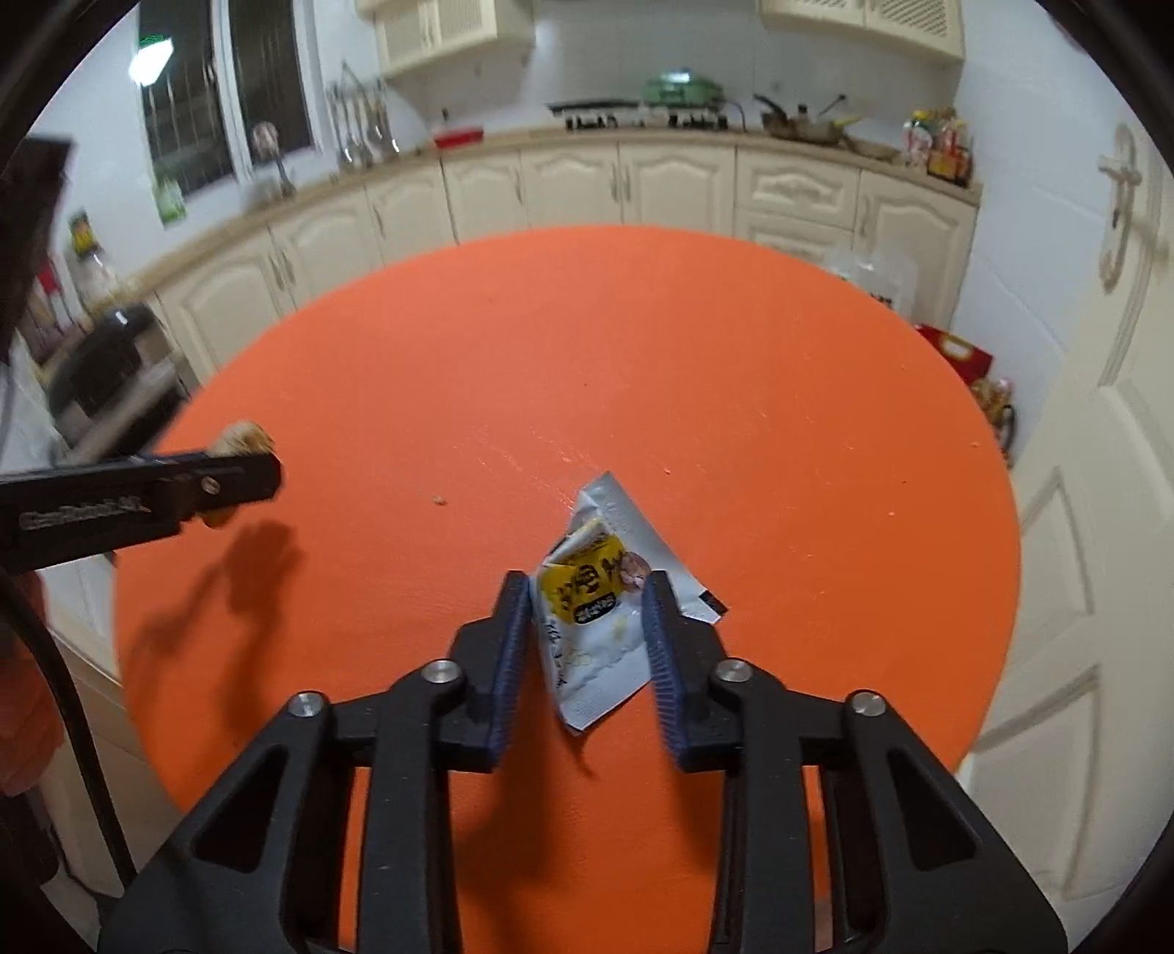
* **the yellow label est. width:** 0.022m
